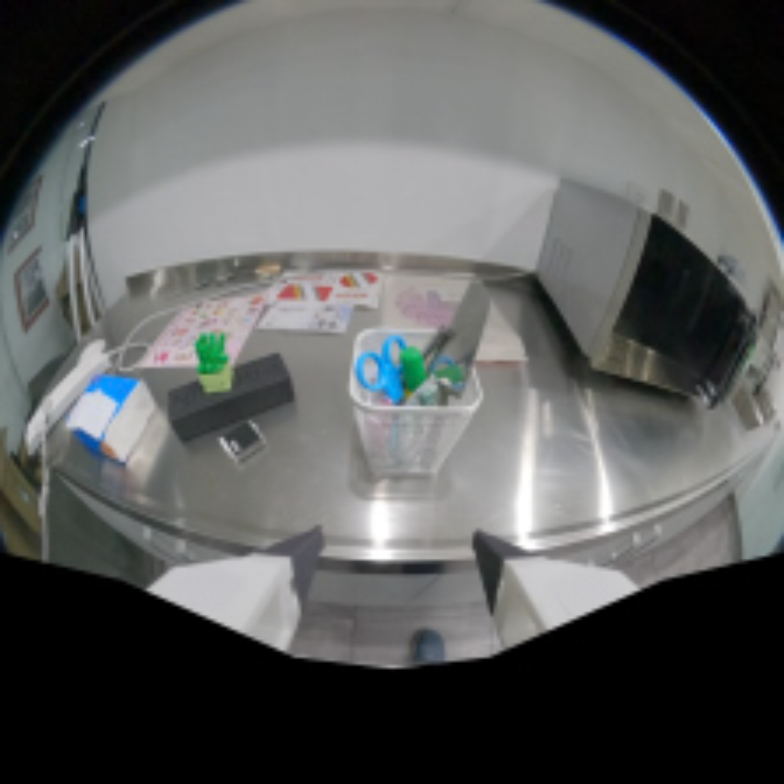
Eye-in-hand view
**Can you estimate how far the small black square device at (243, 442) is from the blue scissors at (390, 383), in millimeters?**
It comes to 169mm.

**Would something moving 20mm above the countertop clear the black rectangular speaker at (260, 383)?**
no

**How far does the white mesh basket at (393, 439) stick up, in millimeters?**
I'd say 114mm.

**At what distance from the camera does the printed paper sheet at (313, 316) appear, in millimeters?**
Roughly 488mm.

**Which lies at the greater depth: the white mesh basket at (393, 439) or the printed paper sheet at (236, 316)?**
It's the printed paper sheet.

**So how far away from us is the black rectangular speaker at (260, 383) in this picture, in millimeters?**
The camera is 325mm from the black rectangular speaker at (260, 383).

